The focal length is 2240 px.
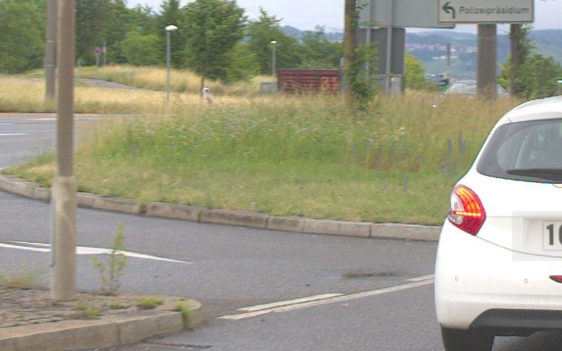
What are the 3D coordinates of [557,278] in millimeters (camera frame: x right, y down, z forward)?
(1337, 494, 10930)

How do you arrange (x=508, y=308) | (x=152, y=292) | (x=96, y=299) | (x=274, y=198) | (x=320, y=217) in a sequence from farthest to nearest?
(x=274, y=198)
(x=320, y=217)
(x=152, y=292)
(x=96, y=299)
(x=508, y=308)

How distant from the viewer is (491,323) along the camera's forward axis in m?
11.1

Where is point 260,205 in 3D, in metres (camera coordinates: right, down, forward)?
(-0.22, 0.31, 24.09)

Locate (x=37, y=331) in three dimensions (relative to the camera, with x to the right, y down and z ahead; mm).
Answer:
(-1375, 874, 12636)

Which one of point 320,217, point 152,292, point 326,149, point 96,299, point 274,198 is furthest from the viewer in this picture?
point 326,149

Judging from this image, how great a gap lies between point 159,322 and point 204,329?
0.44 metres

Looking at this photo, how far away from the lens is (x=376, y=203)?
24.1m

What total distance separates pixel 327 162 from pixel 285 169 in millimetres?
1209

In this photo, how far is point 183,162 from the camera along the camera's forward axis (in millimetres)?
29489

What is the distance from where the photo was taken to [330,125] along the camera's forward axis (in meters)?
33.6

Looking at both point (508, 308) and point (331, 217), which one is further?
point (331, 217)

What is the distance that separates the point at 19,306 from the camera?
13.8 meters

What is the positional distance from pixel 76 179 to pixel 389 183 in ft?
12.5

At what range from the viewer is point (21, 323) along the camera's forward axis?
13.0m

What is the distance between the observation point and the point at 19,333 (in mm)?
12577

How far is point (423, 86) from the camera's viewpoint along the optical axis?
38360mm

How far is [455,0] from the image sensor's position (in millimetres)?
45435

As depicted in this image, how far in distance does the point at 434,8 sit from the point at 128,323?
32.7 m

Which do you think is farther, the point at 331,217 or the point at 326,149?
the point at 326,149

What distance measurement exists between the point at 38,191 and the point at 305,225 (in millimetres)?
5342

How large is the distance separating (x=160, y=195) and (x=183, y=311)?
1120 cm

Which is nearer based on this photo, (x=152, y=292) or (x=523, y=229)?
(x=523, y=229)
